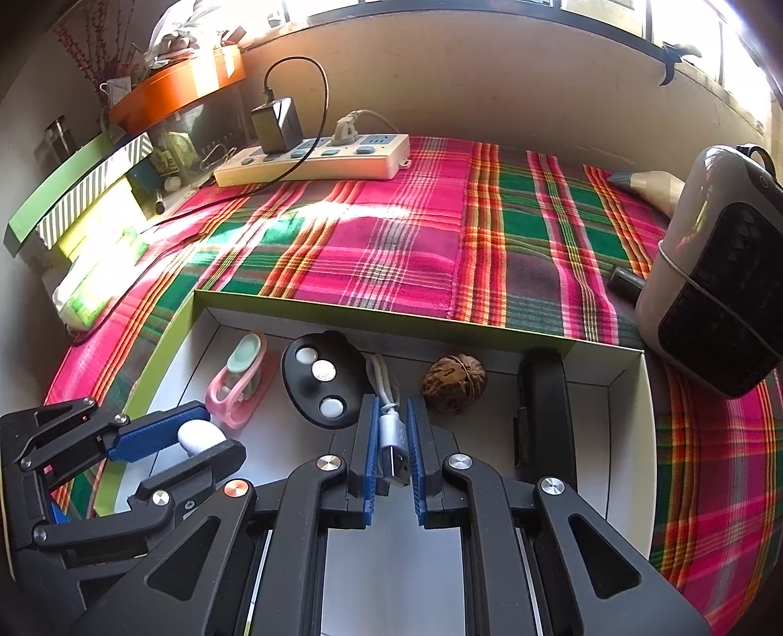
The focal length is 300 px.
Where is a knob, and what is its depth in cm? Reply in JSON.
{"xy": [195, 435], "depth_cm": 10.8}
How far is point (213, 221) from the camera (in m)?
0.27
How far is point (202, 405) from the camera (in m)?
0.13
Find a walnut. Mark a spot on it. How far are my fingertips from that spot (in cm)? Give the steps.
Where the fingertips would meet: pixel (391, 411), depth ≈ 12.9 cm
Walnut: pixel (455, 384), depth ≈ 10.8 cm
Ahead = object depth − fingertip depth = 10.8 − 12.9 = -2.1 cm
Right of the fingertips ≈ 2.3 cm
Down from the fingertips ≈ -1.6 cm
Total distance = √(ahead² + right² + down²) = √((-2.1)² + 2.3² + (-1.6)²) = 3.5 cm
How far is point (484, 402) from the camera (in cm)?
13.1
